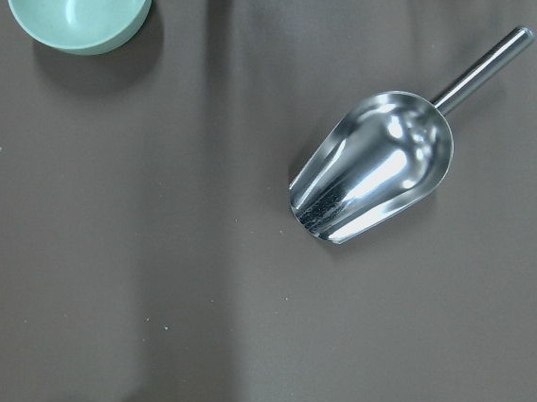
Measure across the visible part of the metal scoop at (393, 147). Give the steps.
Actual size ≈ 22.9 cm
Edge pixels: (310, 231), (507, 35)
Size in pixels = √((507 - 310)² + (231 - 35)²) = 278 px
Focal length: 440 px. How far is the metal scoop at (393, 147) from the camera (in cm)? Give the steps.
Distance = focal length × actual size / size in pixels = 440 × 22.9 / 278 = 36.2 cm
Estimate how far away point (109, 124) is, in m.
0.44
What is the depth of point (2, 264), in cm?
43.8
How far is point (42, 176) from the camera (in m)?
0.44
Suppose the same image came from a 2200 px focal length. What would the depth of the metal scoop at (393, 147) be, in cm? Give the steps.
Distance = focal length × actual size / size in pixels = 2200 × 22.9 / 278 = 181.2 cm
